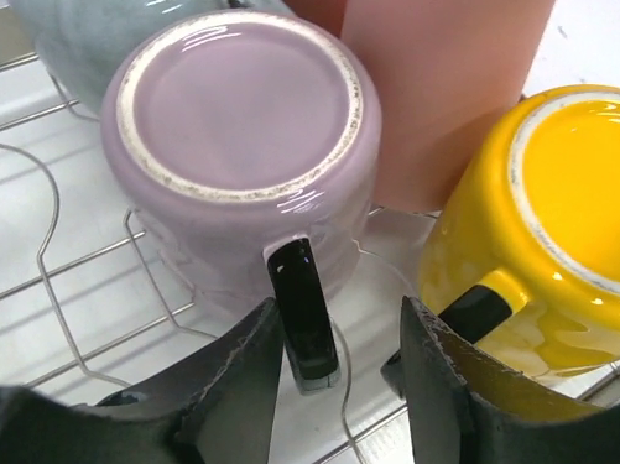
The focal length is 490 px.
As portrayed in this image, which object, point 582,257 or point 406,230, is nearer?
point 582,257

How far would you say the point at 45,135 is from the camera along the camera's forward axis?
29.4cm

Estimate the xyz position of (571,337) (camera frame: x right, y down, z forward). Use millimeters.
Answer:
(75, 30, 133)

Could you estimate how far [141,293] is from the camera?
254mm

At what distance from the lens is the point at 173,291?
0.255m

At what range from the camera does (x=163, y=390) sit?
0.078 m

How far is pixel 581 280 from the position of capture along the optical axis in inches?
4.76

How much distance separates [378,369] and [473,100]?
0.454 ft

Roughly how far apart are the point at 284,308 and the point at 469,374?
0.195 ft

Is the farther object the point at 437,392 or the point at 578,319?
the point at 578,319

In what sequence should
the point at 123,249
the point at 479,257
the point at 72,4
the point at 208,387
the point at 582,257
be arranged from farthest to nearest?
the point at 123,249 → the point at 72,4 → the point at 479,257 → the point at 582,257 → the point at 208,387

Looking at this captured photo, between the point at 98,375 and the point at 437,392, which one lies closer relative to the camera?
the point at 437,392

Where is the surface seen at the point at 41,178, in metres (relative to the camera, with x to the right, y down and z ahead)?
(-0.150, -0.029, 0.281)

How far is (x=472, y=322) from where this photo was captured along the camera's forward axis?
0.137 m

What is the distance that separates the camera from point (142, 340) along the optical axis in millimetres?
243

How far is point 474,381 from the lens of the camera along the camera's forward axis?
0.080 m

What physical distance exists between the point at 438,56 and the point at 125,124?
9.4 cm

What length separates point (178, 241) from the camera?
0.442 feet

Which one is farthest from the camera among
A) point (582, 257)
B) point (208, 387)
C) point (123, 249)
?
point (123, 249)

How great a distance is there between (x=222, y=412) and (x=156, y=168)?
0.076 metres

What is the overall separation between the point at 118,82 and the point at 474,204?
4.27 inches

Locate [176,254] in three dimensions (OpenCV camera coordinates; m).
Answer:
(-0.038, 0.007, 0.143)
